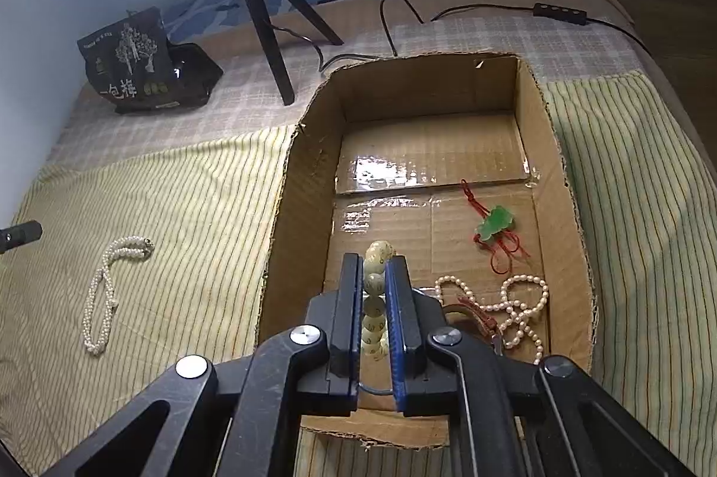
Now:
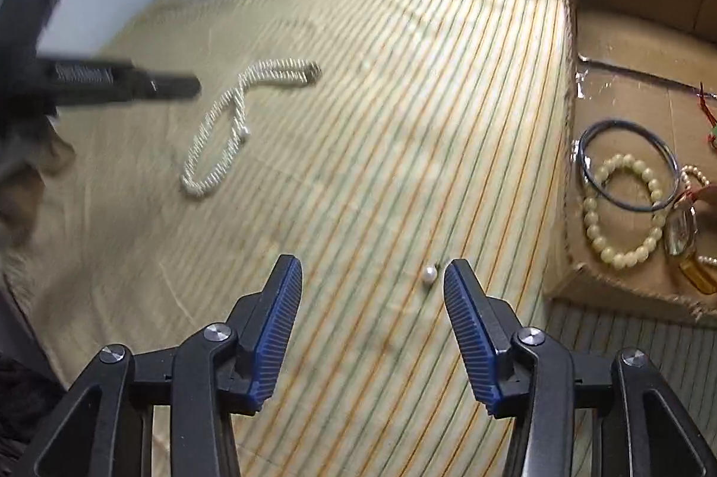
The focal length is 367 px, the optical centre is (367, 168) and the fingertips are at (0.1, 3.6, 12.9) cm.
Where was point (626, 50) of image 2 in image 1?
[388, 165]
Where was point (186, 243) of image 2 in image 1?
[97, 389]
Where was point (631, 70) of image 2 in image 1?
[389, 189]
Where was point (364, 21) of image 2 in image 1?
[180, 189]
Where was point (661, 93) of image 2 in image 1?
[423, 202]
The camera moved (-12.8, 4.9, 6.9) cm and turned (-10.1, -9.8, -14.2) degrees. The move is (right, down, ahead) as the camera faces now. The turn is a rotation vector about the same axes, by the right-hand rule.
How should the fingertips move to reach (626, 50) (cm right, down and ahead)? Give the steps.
Match in image 1: (388, 165)
Lens distortion: too large to triangulate
Estimated depth ≈ 22.1 cm
Right of the camera ≈ 20.1 cm
Down from the camera ≈ -9.2 cm
Offset = (right, down, depth) - fingertips = (20.1, -9.2, 22.1) - (0.1, 3.6, 12.9) = (20.0, -12.8, 9.2) cm
Is that point where the fingertips would close? no
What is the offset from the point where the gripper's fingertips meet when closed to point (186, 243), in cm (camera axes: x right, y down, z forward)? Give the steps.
Match in image 1: (97, 389)
Lens distortion: too large to triangulate
Estimated depth ≈ 24.3 cm
Right of the camera ≈ -13.4 cm
Down from the camera ≈ 5.5 cm
Offset = (right, down, depth) - fingertips = (-13.4, 5.5, 24.3) - (0.1, 3.6, 12.9) = (-13.5, 1.9, 11.4) cm
Is that point where the fingertips would close? no
